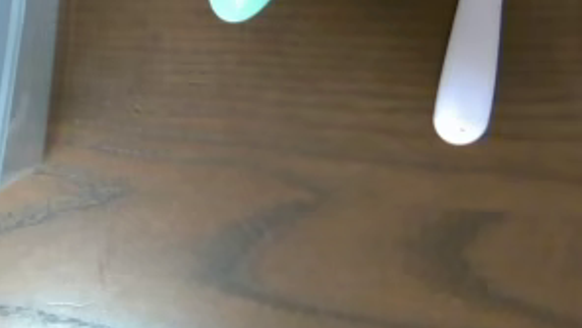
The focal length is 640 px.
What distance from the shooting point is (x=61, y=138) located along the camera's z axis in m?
0.265

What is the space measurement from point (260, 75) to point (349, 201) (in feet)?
0.215

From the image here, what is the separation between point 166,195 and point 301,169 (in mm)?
59

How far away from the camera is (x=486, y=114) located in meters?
0.280

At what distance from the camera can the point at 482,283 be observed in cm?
29.0

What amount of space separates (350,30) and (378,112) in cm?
3.6

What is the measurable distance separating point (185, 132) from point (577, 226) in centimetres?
16.9

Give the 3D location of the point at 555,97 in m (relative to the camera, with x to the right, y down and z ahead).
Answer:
(0.107, -0.027, 0.289)

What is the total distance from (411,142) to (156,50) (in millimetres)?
115

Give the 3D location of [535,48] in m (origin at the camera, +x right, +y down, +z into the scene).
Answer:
(0.098, -0.047, 0.287)

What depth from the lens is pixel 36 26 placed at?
10.27 inches

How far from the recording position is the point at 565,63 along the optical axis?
11.38 inches

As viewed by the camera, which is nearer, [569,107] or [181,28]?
[181,28]

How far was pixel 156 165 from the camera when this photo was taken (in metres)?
0.271

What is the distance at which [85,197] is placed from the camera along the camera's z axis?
0.268 metres

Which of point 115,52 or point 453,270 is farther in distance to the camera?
point 453,270

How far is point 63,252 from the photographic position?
0.268 meters

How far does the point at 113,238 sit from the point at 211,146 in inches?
2.32

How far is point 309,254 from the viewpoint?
0.281m

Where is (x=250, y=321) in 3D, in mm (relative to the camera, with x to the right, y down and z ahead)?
(-18, 69, 279)

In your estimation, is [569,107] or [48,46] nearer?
[48,46]
